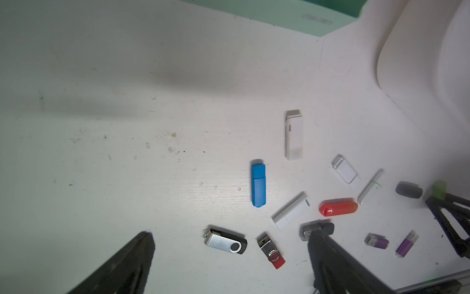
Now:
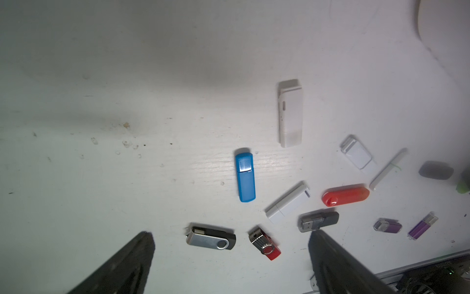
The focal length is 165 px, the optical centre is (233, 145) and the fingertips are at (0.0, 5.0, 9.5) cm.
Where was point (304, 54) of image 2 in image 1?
[303, 92]
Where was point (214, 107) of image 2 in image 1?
[239, 125]
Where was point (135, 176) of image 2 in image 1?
[171, 177]
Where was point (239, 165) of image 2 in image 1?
[254, 173]
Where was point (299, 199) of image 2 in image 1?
[300, 207]
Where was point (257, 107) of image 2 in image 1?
[269, 127]
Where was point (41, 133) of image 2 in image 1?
[110, 136]
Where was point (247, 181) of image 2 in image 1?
[260, 187]
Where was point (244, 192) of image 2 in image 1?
[257, 198]
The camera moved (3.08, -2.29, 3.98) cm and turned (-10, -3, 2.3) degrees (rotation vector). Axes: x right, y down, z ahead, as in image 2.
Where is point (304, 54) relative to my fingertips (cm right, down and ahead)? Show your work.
Same point in image 1: (303, 92)
Lens distortion: small, but non-square pixels can throw off triangulation
Estimated depth ≈ 13.5 cm
Right of the camera ≈ 5.8 cm
Down from the camera ≈ -7.0 cm
From the fingertips = (right, down, depth) − fingertips = (5.8, -7.0, 13.5) − (0.0, 5.0, 9.5) = (5.8, -12.0, 4.0) cm
Would the fingertips close on that exact spot? no
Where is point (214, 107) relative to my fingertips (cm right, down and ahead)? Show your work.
Same point in image 1: (239, 125)
Lens distortion: small
With the camera's turn undone = (239, 125) rotated by (10, 3, -2.3) degrees = (247, 94)
Disparity in x = 247 − 214 = 33 px
Pixels from centre = 247 − 233 = 14 px
Depth = (focal length × move right − pixels from centre × move ahead) / disparity = (165 × 3.08 − 14 × 3.98) / 33 = (508.2 − 55.72) / 33 = 452.48 / 33 = 13.7 cm
Right of the camera ≈ -1.5 cm
Down from the camera ≈ -3.0 cm
From the fingertips = (right, down, depth) − fingertips = (-1.5, -3.0, 13.7) − (0.0, 5.0, 9.5) = (-1.5, -8.0, 4.2) cm
Would the fingertips close on that exact spot? no
